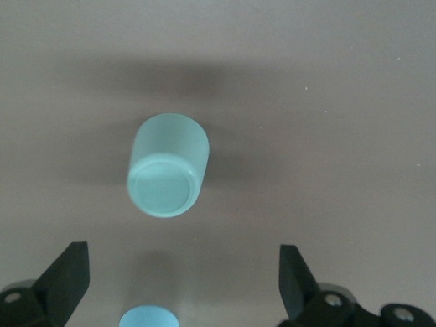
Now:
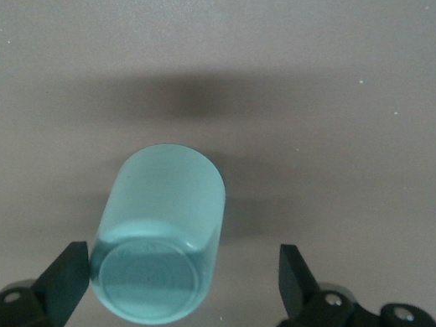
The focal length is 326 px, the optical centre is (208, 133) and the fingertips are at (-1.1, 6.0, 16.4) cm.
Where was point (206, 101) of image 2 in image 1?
[206, 85]
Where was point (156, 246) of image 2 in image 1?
[170, 168]
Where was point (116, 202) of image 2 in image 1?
[143, 144]
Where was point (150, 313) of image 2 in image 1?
[161, 207]
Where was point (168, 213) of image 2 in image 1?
[178, 152]
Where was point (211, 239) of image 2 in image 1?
[201, 171]
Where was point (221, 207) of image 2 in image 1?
[207, 159]
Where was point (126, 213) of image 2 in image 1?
[153, 149]
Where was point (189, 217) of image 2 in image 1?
[190, 157]
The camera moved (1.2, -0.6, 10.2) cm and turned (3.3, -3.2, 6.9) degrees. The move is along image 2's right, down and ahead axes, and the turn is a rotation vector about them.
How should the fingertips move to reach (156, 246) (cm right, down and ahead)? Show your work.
In image 1: (170, 168)
Lens distortion: small
Without the rotation = (170, 168) rotated by (-3.3, 3.2, -6.9) degrees = (194, 190)
Shift in y = 190 - 246 = -56 px
Pixels from centre = 190 - 133 = 57 px
Depth = (focal length * move down - pixels from centre * move ahead) / shift = (326 * (-0.6) - 57 * 10.2) / (-56) = (-195.6 - 581.4) / (-56) = -777 / (-56) = 13.9 cm
Right of the camera = (x - centre x) * depth / focal length = (156 - 208) * 13.9 / 326 = -2.2 cm
Down from the camera = (y - centre y) * depth / focal length = (246 - 133) * 13.9 / 326 = 4.8 cm
Offset = (right, down, depth) - fingertips = (-2.2, 4.8, 13.9) - (-1.1, 6.0, 16.4) = (-1.1, -1.2, -2.5) cm
Between the fingers? maybe
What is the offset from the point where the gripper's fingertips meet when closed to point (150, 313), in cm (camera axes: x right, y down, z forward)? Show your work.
In image 1: (161, 207)
Lens distortion: small
Without the rotation = (161, 207) rotated by (-3.3, 3.2, -6.9) degrees = (189, 231)
Shift in y = 231 - 313 = -82 px
Pixels from centre = 231 - 133 = 98 px
Depth = (focal length * move down - pixels from centre * move ahead) / shift = (326 * (-0.6) - 98 * 10.2) / (-82) = (-195.6 - 999.6) / (-82) = -1195.2 / (-82) = 14.6 cm
Right of the camera = (x - centre x) * depth / focal length = (150 - 208) * 14.6 / 326 = -2.6 cm
Down from the camera = (y - centre y) * depth / focal length = (313 - 133) * 14.6 / 326 = 8.1 cm
Offset = (right, down, depth) - fingertips = (-2.6, 8.1, 14.6) - (-1.1, 6.0, 16.4) = (-1.5, 2.1, -1.8) cm
Between the fingers? no
